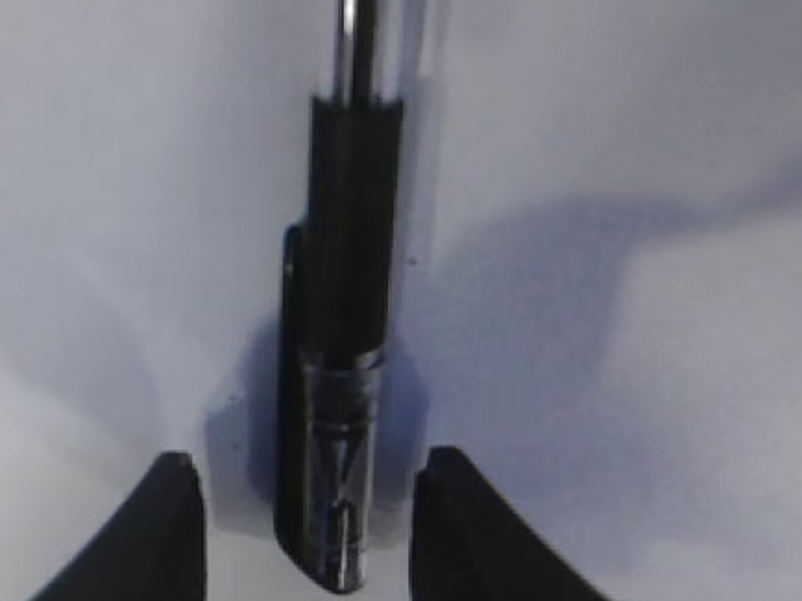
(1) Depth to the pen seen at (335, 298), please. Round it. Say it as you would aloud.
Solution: Four inches.
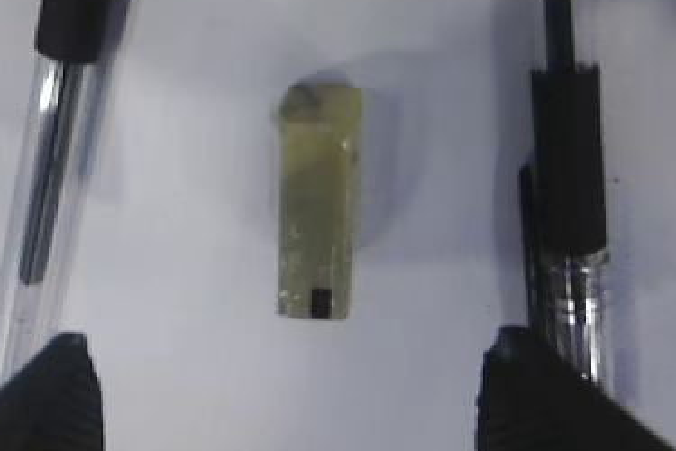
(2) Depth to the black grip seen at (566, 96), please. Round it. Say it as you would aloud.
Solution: Five inches.
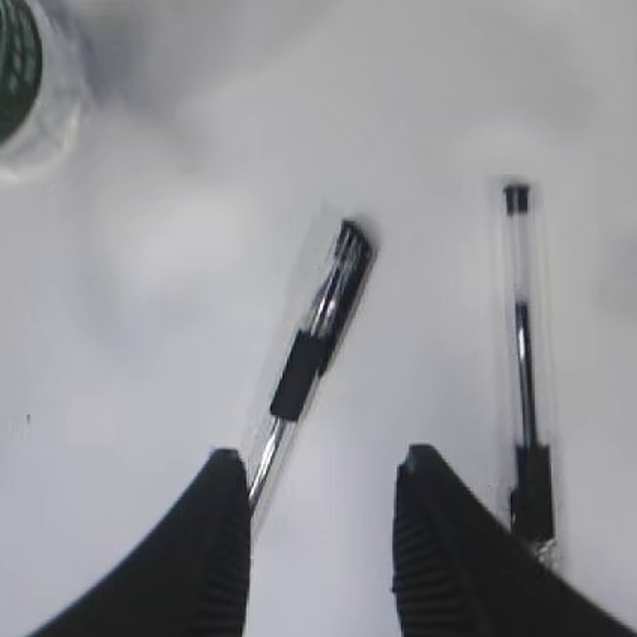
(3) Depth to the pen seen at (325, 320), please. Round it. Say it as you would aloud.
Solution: Nine inches.
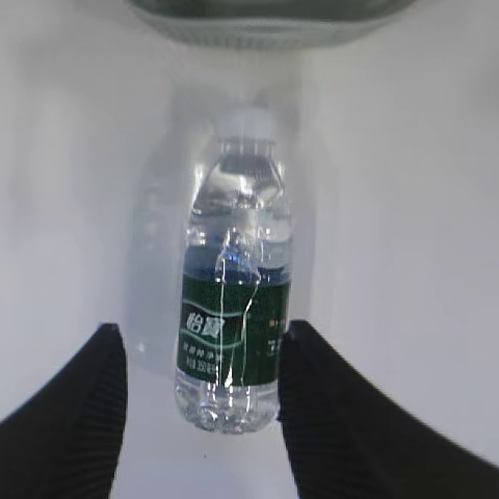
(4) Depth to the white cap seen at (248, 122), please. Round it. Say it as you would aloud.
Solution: Eleven inches.
